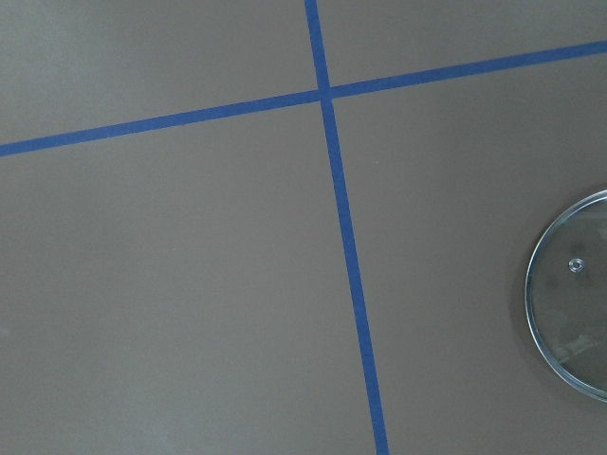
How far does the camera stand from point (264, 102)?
0.378m

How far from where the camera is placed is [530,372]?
14.28 inches

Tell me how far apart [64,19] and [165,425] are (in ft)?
1.209

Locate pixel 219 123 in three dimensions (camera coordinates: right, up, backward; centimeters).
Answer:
(-7.2, 9.1, -38.0)

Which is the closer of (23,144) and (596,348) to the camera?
(596,348)

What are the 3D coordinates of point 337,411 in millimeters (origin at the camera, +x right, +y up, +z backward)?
(28, -154, -372)

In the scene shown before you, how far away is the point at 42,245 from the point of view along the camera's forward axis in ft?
1.274

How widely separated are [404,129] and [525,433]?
0.892 ft

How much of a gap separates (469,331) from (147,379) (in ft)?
0.909

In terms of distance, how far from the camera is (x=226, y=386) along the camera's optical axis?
37.7 cm

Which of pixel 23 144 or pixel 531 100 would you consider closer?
pixel 531 100

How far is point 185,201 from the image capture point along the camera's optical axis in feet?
1.250

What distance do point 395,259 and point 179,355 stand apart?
0.664 ft

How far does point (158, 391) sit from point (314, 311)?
152 mm

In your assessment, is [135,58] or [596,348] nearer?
[596,348]

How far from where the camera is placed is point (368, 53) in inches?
14.68

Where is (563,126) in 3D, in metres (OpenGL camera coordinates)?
(0.215, 0.085, -0.363)

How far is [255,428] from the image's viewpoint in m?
0.376

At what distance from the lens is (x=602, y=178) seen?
36.0 centimetres

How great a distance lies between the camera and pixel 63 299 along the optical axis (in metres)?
0.387

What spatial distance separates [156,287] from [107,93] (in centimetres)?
17.6
